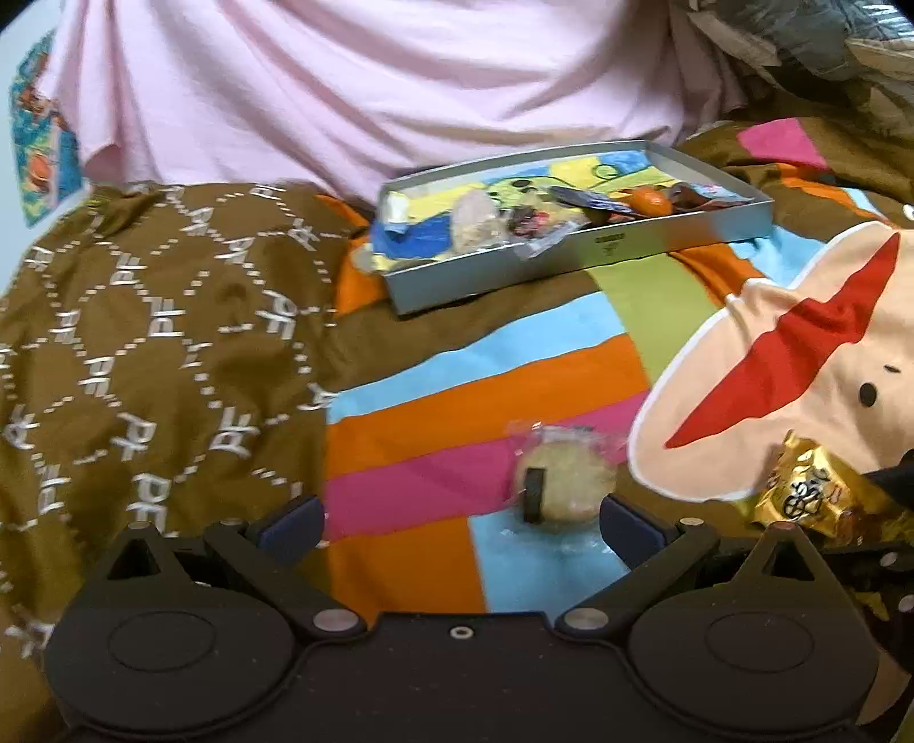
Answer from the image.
Do you know how wide the wrapped cracker pack is? -> Around 4.7 centimetres.
How far from the blanket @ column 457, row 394 is the wrapped cracker pack @ column 563, row 480? -> Around 8.9 centimetres.
